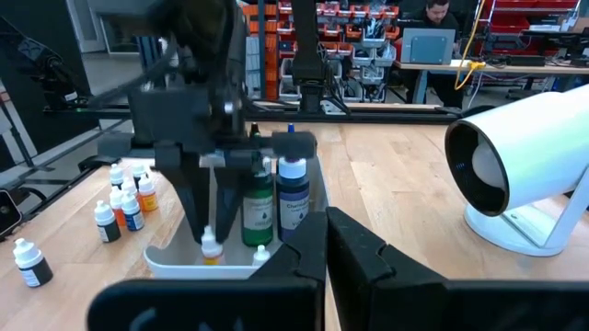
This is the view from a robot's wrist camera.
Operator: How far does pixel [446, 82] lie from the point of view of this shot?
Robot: The depth is 7.9 feet.
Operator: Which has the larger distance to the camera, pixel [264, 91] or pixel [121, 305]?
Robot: Probably pixel [264, 91].
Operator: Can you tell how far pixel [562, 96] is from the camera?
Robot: Depth: 1.0 feet.
